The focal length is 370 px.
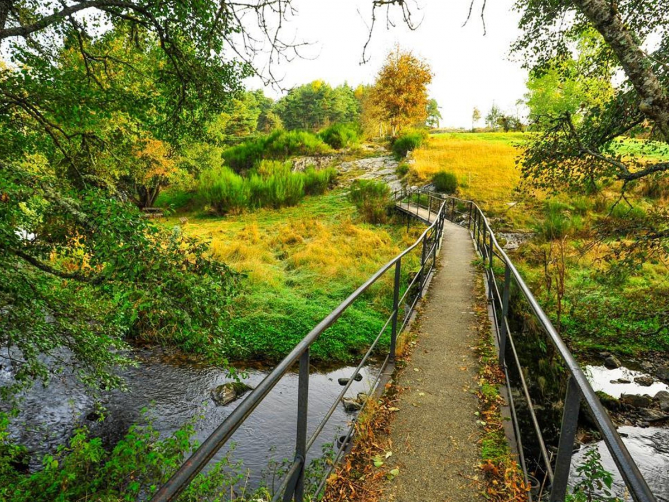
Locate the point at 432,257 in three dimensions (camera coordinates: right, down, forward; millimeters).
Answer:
(2273, 151, 8773)

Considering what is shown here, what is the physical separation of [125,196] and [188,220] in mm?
16168

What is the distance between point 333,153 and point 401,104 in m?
6.73

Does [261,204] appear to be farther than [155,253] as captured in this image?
Yes

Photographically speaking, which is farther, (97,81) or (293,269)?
(293,269)

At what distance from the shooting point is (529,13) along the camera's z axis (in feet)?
21.9

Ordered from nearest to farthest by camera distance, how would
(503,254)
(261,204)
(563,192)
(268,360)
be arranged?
1. (503,254)
2. (268,360)
3. (563,192)
4. (261,204)

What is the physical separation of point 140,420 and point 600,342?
8524mm

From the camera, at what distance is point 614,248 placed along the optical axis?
17.7ft

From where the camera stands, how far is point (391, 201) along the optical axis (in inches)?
708

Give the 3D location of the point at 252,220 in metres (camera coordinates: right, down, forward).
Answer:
(-4.23, -1.59, 18.52)

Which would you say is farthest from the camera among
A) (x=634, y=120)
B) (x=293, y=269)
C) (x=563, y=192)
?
(x=563, y=192)

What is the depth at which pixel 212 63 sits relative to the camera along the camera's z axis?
17.6ft

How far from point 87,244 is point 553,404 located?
5.65 meters

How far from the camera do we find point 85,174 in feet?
15.6

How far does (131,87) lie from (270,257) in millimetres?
7336

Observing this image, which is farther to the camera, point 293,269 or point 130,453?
point 293,269

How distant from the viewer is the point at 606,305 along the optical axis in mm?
7996

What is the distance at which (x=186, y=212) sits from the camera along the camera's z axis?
21.9 m

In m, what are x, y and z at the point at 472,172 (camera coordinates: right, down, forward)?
(7.28, -4.17, 20.01)

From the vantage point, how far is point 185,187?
2225cm

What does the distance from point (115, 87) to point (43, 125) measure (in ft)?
3.61

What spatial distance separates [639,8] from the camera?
5.39m
